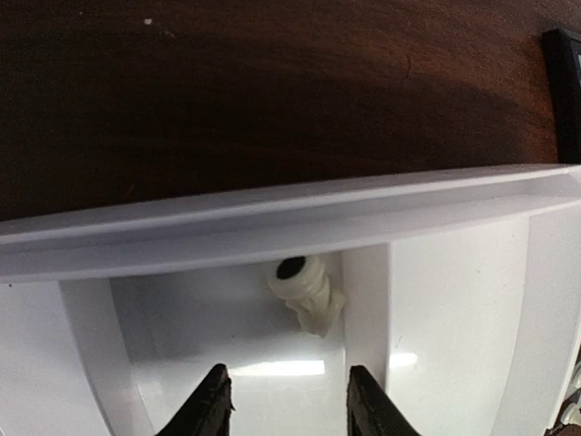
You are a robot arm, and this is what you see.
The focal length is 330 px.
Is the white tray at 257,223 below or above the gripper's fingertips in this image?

The white tray at 257,223 appears above the gripper's fingertips in the image.

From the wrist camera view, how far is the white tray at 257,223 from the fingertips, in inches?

The distance separating the white tray at 257,223 from the fingertips is 2.2 inches.

